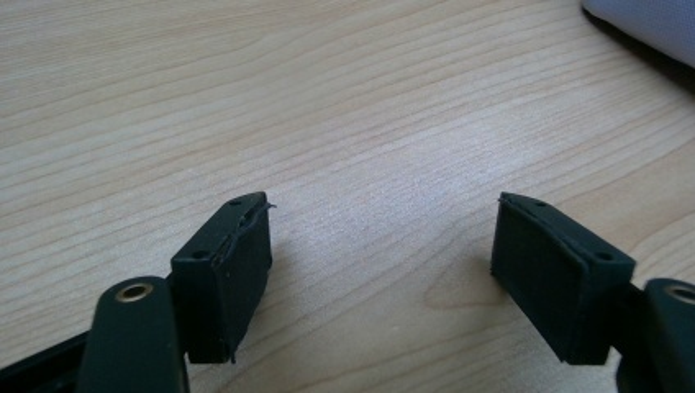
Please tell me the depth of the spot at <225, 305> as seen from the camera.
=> 7cm from the camera.
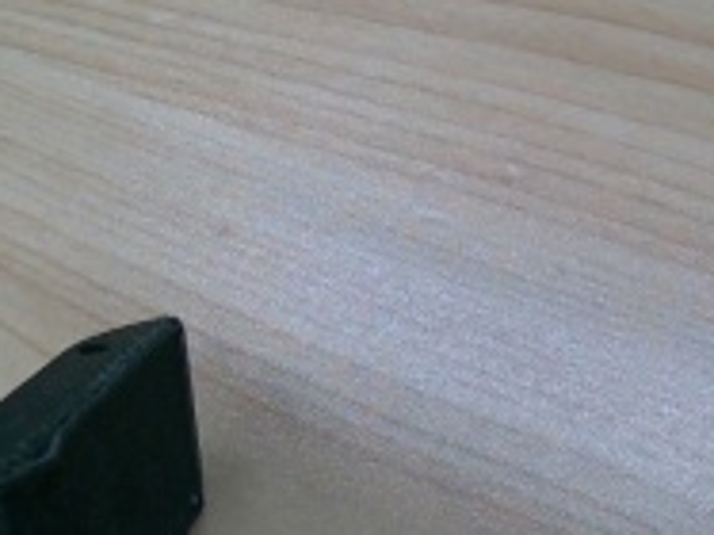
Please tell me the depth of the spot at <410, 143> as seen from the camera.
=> 13cm from the camera.
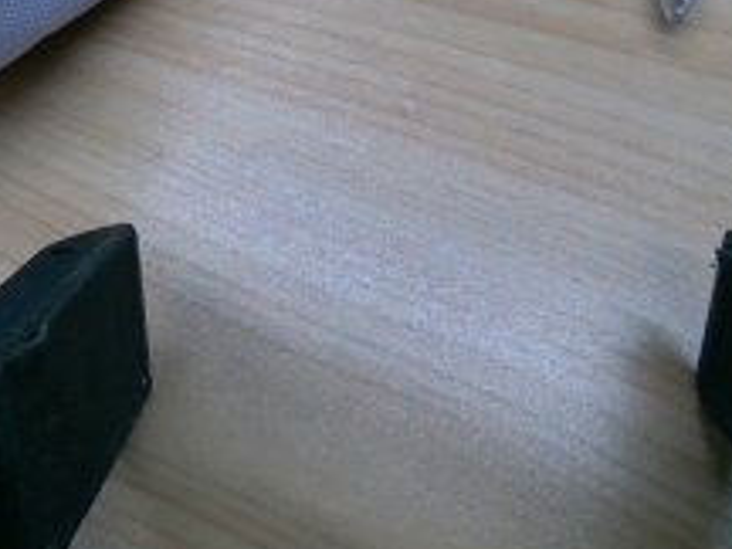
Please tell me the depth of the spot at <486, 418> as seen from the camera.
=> 10cm from the camera.
